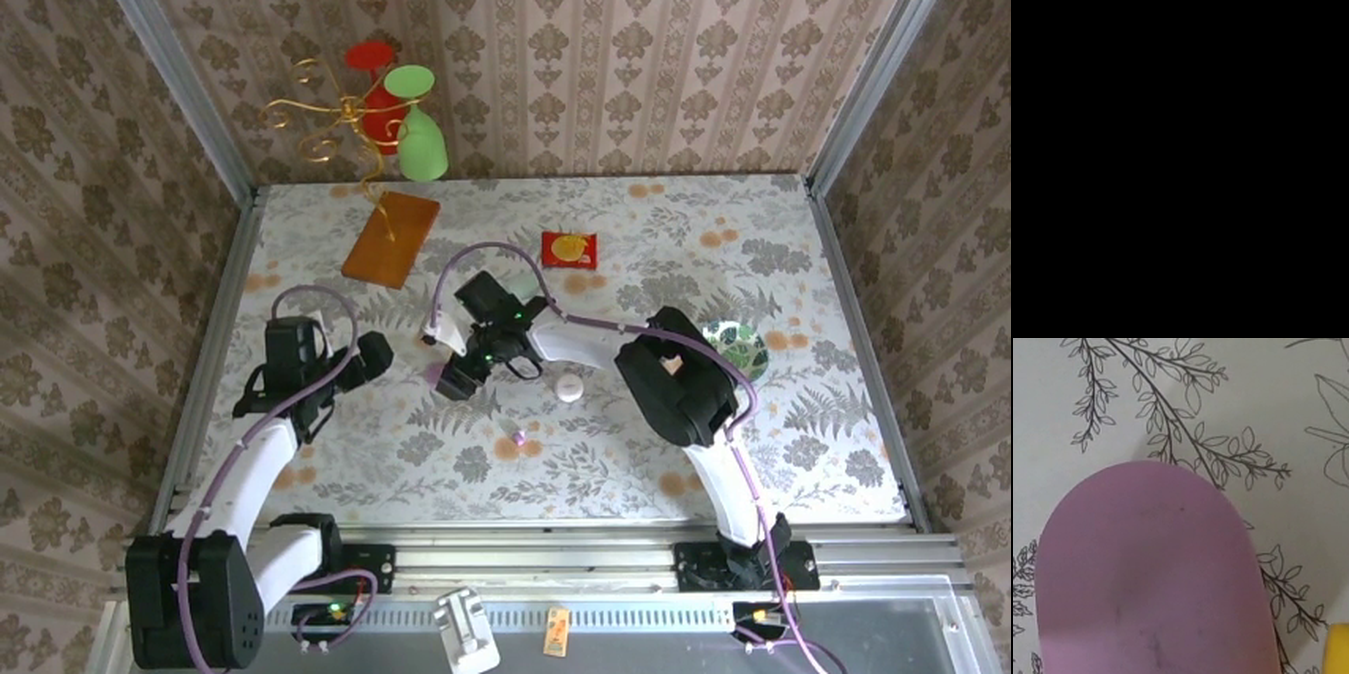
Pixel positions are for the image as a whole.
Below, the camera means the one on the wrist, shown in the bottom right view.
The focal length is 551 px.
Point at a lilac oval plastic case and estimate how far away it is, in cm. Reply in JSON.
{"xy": [1154, 629], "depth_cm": 8.9}
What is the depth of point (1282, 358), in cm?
12.5
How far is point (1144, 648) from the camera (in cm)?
8.8
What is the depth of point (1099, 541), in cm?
9.4
